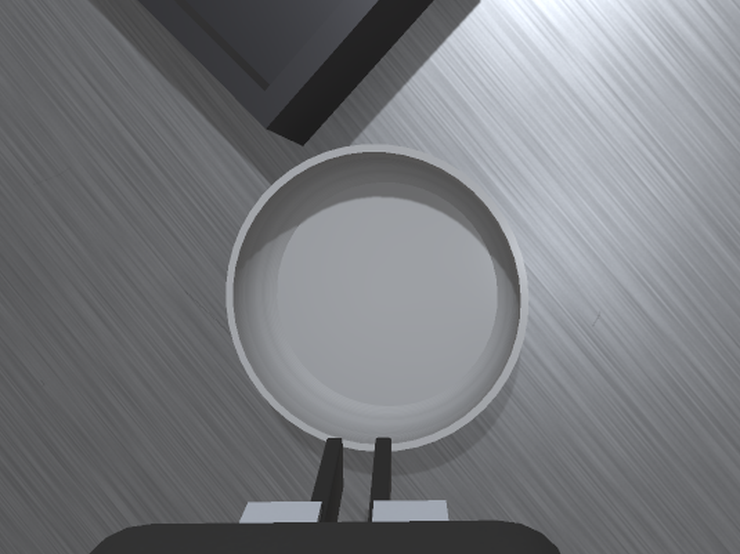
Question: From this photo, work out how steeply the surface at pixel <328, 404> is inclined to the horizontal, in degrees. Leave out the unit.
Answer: 56

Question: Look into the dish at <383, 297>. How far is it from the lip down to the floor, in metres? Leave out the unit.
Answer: 0.018

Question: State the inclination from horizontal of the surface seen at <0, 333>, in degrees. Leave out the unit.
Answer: 0

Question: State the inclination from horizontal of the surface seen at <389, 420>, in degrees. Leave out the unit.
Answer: 58

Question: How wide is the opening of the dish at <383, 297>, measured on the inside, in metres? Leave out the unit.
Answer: 0.089

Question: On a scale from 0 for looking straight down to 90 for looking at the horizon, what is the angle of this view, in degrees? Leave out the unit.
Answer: 14

